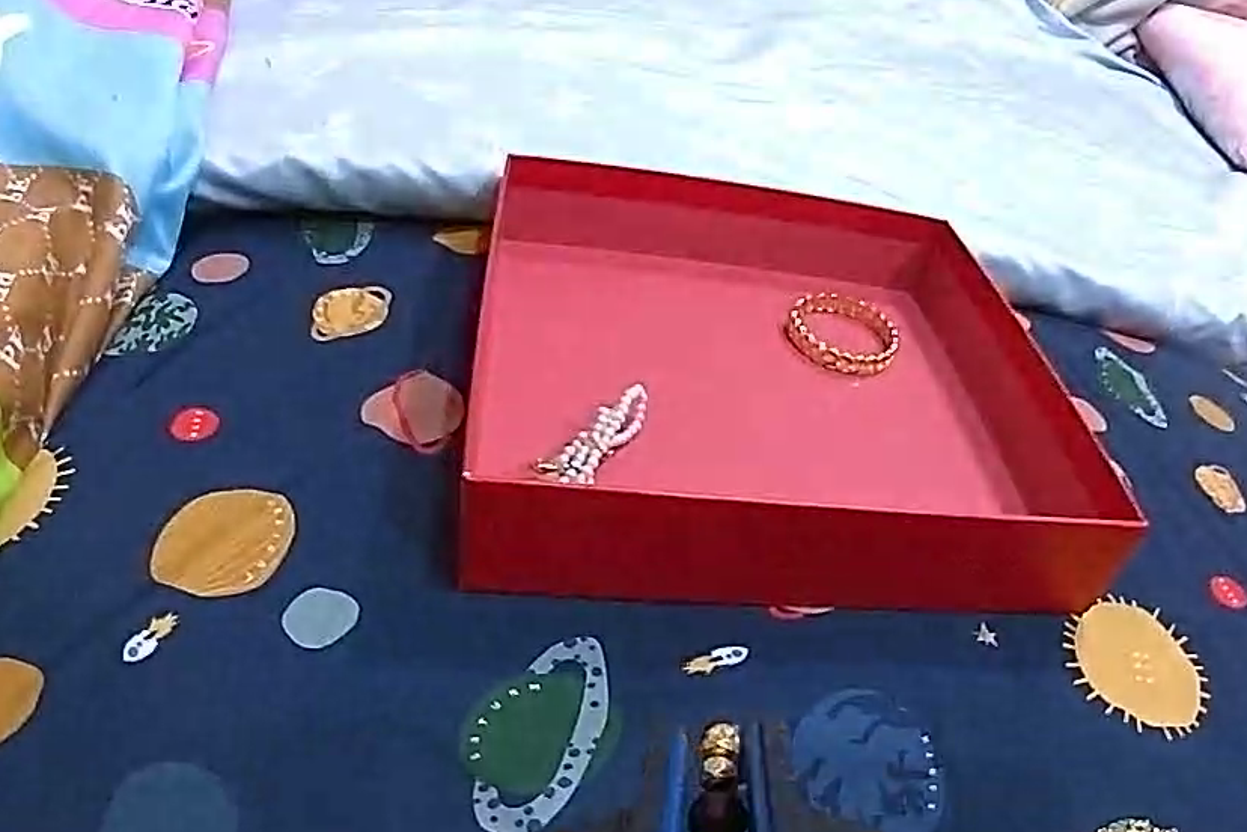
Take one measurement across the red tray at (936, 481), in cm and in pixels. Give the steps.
Actual size: about 25.3 cm
Opposite edges: (474, 372), (1075, 408)
Size in pixels = sqrt((1075 - 474)^2 + (408 - 372)^2) = 602 px
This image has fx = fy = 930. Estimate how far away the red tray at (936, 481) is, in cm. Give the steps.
Depth = focal length * actual size / size in pixels = 930 * 25.3 / 602 = 39.1 cm
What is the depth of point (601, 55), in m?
0.59
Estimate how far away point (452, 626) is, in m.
0.28
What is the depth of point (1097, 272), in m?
0.54
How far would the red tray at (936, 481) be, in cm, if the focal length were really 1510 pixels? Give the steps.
Depth = focal length * actual size / size in pixels = 1510 * 25.3 / 602 = 63.5 cm
